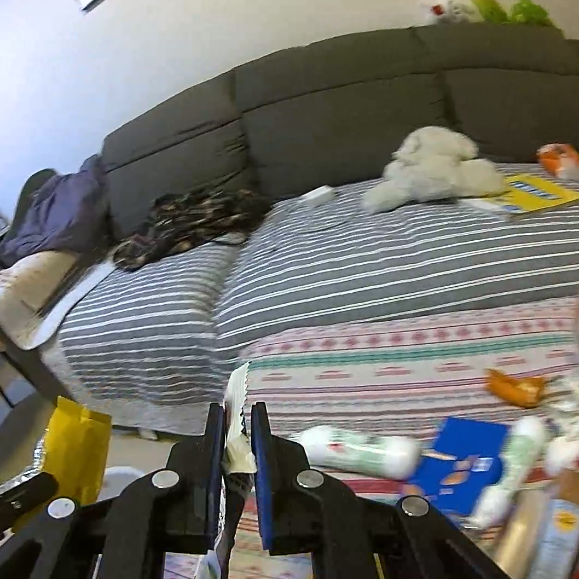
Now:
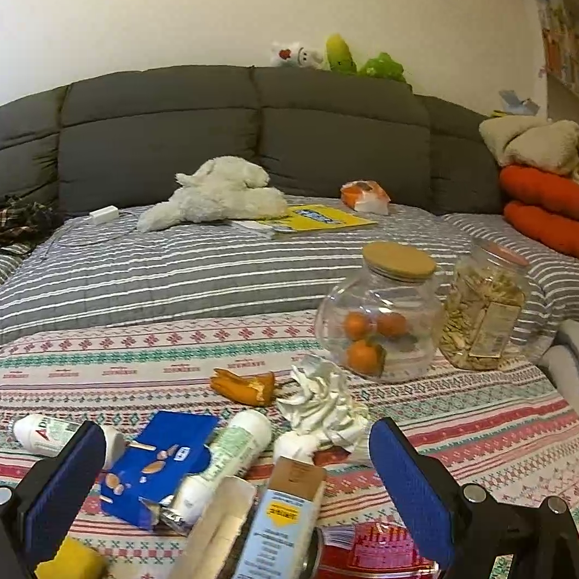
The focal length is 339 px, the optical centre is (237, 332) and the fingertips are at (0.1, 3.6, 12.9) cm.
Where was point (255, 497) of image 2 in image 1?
[547, 506]
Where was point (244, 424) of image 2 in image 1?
[530, 432]
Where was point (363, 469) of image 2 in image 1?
out of view
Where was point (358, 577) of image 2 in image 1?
out of view
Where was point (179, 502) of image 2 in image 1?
[478, 512]
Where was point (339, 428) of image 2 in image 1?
out of view
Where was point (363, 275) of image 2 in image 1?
out of view
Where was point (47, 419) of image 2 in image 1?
[340, 431]
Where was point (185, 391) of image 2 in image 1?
[460, 392]
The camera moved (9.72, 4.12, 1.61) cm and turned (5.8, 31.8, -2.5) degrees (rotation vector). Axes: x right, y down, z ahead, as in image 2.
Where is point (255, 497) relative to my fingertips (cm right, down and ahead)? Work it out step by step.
Match in image 1: (547, 506)
Lens distortion: too large to triangulate
Depth by eye: about 18.9 cm
Right of the camera: about 1.1 cm
Down from the camera: about 10.1 cm
From the fingertips = (right, down, depth) - fingertips = (1.1, 10.1, 18.9) - (0.1, 3.6, 12.9) = (1.0, 6.5, 6.0) cm
Between the fingers? no
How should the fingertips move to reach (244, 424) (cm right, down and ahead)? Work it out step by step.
Match in image 1: (530, 432)
Lens distortion: too large to triangulate
Depth by eye: about 26.3 cm
Right of the camera: about 0.6 cm
Down from the camera: about 7.3 cm
From the fingertips = (right, down, depth) - fingertips = (0.6, 7.3, 26.3) - (0.1, 3.6, 12.9) = (0.5, 3.7, 13.4) cm
Between the fingers? no
